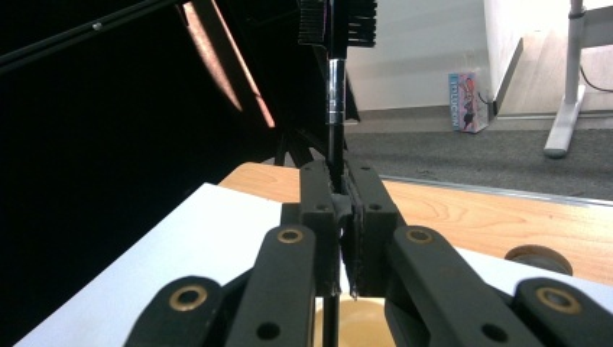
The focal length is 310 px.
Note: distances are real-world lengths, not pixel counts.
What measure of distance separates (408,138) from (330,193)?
161.5 centimetres

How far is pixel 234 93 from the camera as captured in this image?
139.7 centimetres

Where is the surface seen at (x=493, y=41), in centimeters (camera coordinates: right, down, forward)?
(82.3, -58.1, 135.8)

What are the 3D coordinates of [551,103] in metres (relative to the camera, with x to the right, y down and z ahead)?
(1.086, -0.313, 1.371)

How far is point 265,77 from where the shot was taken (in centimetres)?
142.0

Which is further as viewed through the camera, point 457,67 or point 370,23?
point 457,67

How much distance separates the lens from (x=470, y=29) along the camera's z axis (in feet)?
4.267

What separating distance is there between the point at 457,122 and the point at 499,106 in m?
0.220

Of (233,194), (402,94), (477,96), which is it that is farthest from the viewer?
(402,94)

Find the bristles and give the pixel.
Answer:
[362,13]

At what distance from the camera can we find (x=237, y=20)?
4.212 feet

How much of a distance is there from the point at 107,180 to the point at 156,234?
2.076ft

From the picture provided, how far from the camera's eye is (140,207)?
3.630 ft

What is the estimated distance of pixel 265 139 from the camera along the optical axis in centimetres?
155.4

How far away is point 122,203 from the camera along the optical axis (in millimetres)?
1059

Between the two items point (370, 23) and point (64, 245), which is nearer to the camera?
point (370, 23)

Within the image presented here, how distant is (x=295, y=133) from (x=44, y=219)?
3.415ft

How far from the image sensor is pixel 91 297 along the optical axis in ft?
1.513
